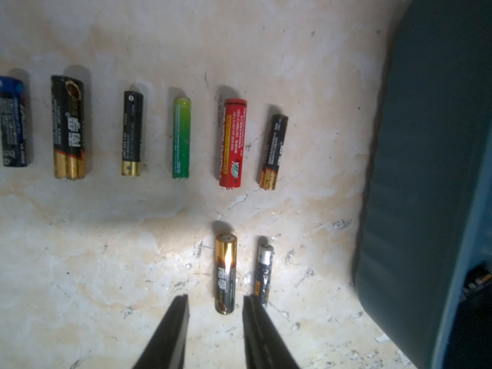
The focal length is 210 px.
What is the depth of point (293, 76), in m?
0.130
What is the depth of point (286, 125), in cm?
12.5
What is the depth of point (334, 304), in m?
0.164
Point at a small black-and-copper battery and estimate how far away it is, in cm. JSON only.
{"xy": [225, 239], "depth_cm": 13.3}
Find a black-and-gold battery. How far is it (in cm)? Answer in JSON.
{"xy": [132, 97], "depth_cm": 11.0}
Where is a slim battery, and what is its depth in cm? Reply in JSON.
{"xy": [10, 87], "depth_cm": 10.3}
